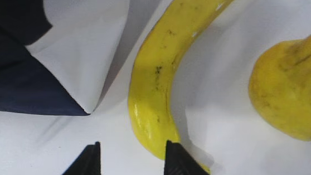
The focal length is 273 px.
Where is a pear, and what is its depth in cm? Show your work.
Pixel: (283, 91)
Endpoints: (279, 43), (279, 129)
Span in the image = 129 - 43 = 86 px
Real span ≈ 5.8 cm
Distance from the camera = focal length × real span / span in the image = 273 × 5.8 / 86 = 18.4 cm
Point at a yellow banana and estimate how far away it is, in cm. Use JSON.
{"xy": [158, 75], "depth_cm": 20.0}
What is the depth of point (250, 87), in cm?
20.4
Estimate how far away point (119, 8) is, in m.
0.170
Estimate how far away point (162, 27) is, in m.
0.208
